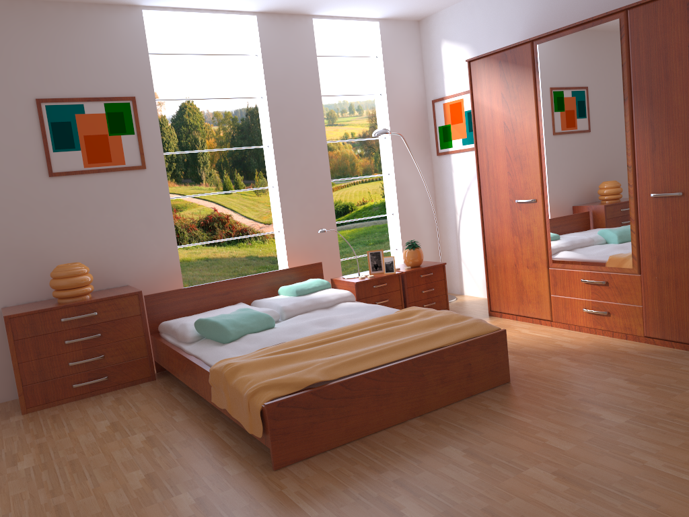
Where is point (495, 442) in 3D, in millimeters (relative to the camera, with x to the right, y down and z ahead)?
(650, 792, 2569)

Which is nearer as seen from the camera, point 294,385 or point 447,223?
point 294,385

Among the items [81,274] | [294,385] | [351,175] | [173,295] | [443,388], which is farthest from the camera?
[351,175]

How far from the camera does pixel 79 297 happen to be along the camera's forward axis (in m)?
3.87

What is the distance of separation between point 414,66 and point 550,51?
6.17 feet

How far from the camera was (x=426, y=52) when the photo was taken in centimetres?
557

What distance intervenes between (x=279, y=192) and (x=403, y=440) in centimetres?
273

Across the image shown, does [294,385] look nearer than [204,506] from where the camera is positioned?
No

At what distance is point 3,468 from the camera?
2880mm

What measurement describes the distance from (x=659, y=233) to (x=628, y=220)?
0.20 metres

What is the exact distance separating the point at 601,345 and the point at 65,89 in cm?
389

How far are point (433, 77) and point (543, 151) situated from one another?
1.83m

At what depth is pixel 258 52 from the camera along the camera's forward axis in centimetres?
481

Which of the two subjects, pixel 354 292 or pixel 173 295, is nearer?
pixel 173 295

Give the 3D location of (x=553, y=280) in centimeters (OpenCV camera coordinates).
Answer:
(146, 15, 417)

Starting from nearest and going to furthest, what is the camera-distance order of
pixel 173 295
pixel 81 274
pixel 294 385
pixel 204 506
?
1. pixel 204 506
2. pixel 294 385
3. pixel 81 274
4. pixel 173 295

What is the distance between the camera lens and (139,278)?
4.36 meters

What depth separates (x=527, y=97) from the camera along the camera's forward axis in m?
4.10

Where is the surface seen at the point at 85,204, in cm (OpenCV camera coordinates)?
(-180, -37, 415)

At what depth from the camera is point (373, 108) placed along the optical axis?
7.28m

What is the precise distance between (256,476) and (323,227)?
290cm

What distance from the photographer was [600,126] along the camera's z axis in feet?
12.0

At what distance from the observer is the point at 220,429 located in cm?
306
